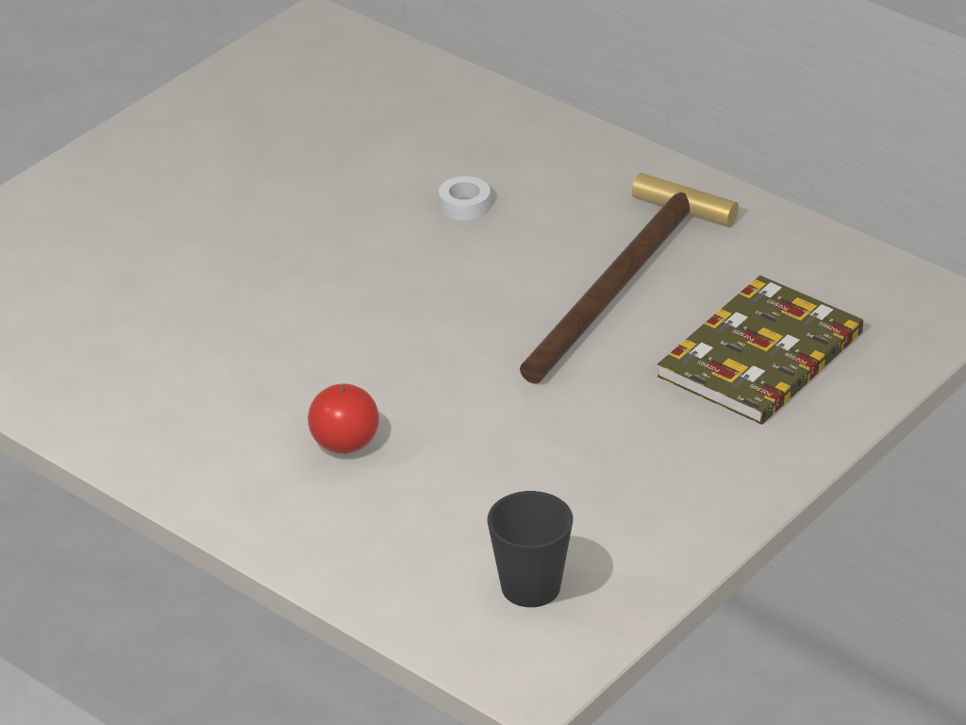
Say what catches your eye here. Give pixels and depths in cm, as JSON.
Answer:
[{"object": "book", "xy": [760, 349], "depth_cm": 280.1}]

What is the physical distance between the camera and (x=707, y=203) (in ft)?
9.77

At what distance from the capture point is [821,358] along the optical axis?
279.1 cm

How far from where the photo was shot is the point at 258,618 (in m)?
3.58

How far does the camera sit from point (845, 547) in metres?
3.40

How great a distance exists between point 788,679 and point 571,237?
769mm

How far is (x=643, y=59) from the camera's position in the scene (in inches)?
126.45

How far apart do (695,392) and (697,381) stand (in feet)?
0.05

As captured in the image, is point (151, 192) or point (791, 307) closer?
point (791, 307)

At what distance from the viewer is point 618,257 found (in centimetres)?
291.0

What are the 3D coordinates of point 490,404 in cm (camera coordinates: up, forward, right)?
(-4.0, 276.9, 0.7)

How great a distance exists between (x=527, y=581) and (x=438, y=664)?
107 millimetres

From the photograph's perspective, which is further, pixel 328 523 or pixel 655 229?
pixel 655 229

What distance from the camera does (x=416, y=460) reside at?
2707mm

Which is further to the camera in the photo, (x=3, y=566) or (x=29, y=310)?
(x=3, y=566)

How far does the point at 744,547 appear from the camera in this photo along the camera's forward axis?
102.52 inches

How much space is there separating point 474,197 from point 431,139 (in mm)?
145

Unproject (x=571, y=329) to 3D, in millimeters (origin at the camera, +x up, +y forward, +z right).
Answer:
(32, 2819, 85)
